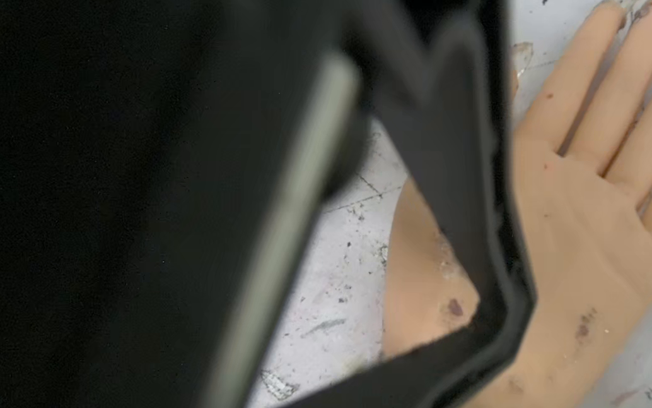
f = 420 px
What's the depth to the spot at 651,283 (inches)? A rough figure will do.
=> 4
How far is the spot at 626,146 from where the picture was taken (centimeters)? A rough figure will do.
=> 13
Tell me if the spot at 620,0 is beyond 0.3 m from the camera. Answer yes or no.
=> No.
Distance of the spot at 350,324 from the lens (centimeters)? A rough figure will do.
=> 16
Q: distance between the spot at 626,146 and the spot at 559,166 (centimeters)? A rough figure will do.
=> 3
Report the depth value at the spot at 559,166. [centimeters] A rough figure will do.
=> 13
